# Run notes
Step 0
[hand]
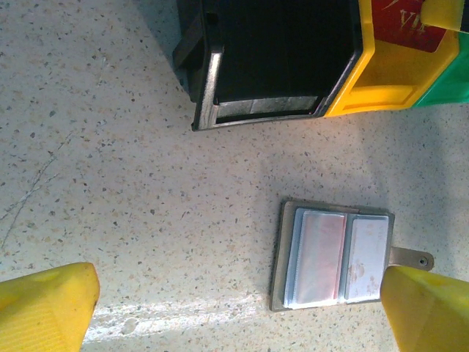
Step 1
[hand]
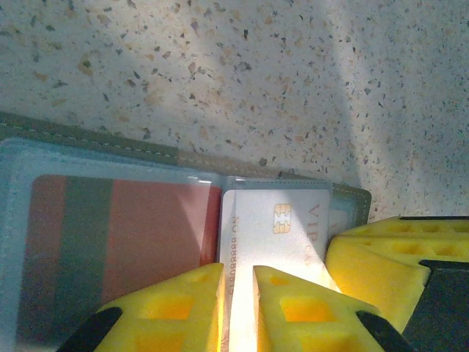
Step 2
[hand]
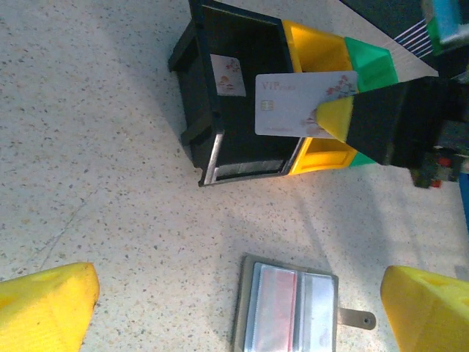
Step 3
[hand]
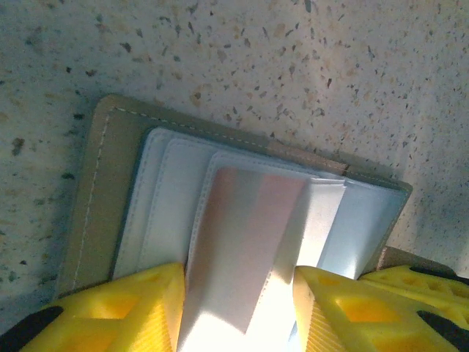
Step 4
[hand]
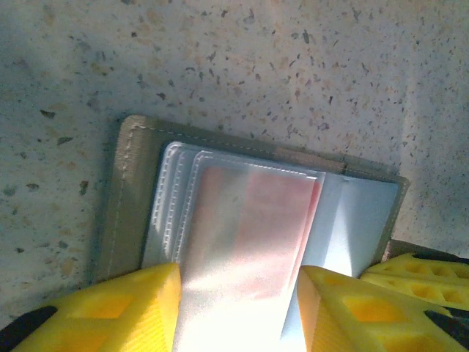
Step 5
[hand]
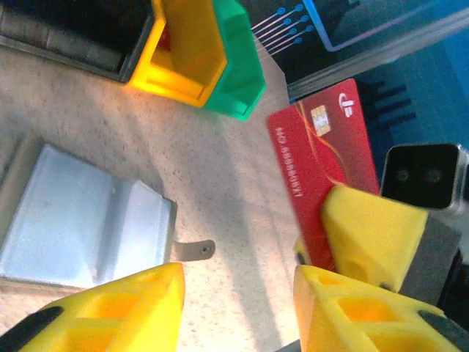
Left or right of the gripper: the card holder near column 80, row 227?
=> For the card holder near column 80, row 227, it's left.
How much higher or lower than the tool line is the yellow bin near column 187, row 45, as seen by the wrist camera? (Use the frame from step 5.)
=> Target offset 5.6 cm up.
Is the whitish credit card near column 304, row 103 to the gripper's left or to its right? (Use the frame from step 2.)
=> Right, no doubt.
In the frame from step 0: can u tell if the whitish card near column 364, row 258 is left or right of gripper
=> The answer is right.
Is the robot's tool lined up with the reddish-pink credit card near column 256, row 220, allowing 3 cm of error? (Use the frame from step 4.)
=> yep
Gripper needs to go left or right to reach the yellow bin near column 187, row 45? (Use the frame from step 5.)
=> Left, that's it.
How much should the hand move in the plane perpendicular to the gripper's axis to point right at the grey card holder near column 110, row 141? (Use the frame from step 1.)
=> Move the gripper 3.9 cm to the left and 4.3 cm up.
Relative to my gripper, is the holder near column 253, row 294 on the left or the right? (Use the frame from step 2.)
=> Should be right.
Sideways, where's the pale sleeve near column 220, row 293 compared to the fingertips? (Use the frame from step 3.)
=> About 0.7 cm to the left.
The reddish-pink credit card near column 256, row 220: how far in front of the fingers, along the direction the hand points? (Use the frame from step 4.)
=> 2.1 cm in the pointing direction.
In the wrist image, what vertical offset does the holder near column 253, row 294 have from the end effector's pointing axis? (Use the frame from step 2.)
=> You need 18.6 cm down.
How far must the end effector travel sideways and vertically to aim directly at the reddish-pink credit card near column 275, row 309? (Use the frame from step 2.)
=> Needs 4.2 cm to the right and 20.9 cm down to point at the reddish-pink credit card near column 275, row 309.
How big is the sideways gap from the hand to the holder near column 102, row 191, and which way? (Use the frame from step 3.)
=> 3.8 cm to the left, more or less.
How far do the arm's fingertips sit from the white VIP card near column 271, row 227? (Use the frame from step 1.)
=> It measures 2.2 cm.
